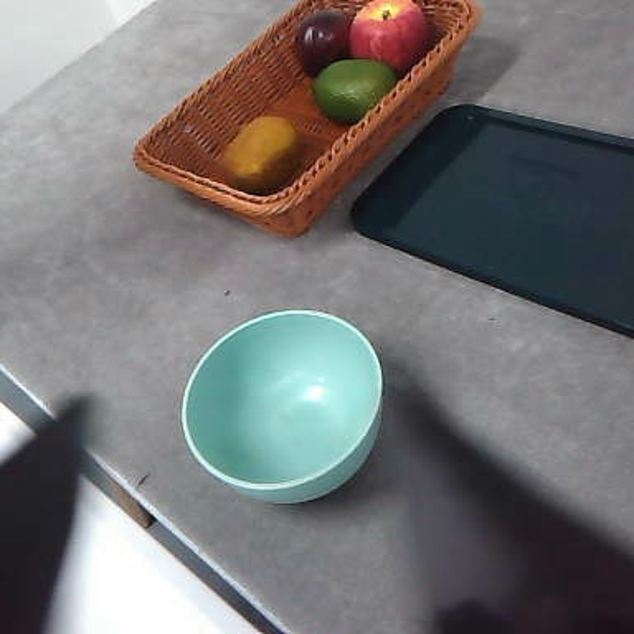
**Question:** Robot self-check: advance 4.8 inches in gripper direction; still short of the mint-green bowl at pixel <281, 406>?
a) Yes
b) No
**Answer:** a

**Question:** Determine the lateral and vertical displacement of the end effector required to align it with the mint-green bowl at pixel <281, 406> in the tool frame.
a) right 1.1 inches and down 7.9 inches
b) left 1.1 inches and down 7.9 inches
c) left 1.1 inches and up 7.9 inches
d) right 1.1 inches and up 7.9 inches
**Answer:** a

